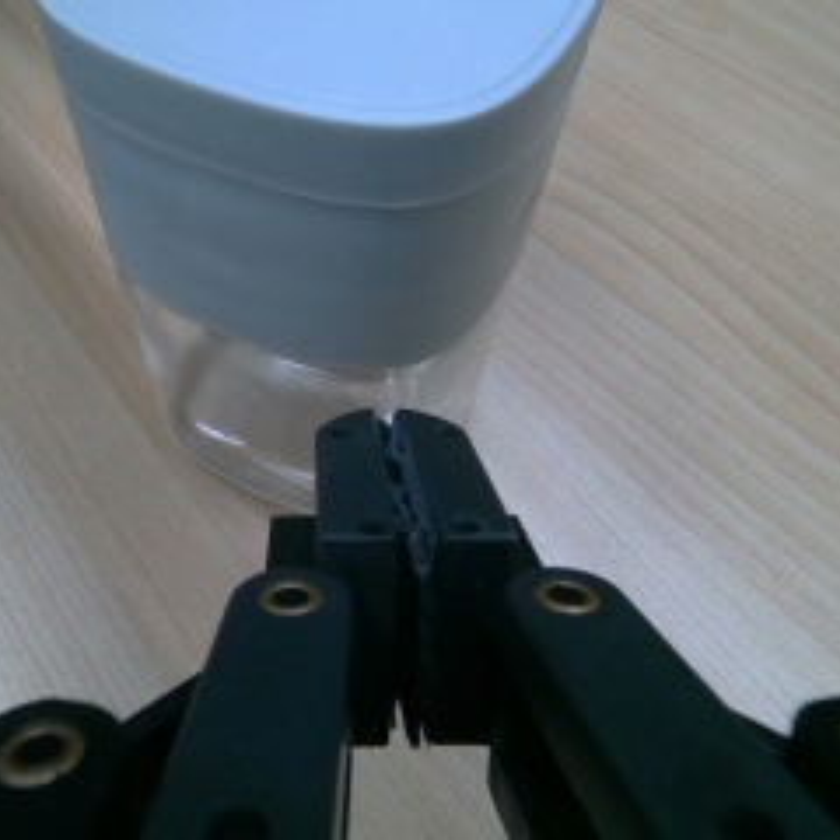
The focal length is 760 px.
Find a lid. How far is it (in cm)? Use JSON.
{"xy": [355, 99], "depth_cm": 8.9}
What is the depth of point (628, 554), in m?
0.18
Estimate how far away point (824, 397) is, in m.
0.21
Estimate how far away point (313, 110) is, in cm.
8.8
